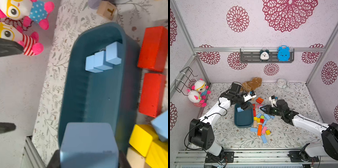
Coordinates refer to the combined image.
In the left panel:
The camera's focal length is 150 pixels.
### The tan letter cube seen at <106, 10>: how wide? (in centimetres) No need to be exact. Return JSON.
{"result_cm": 4}

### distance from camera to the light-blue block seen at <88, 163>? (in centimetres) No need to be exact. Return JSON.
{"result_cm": 7}

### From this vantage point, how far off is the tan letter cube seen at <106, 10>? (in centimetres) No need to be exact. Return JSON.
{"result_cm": 34}

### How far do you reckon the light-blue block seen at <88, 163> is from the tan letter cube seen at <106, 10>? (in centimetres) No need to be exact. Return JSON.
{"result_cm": 32}

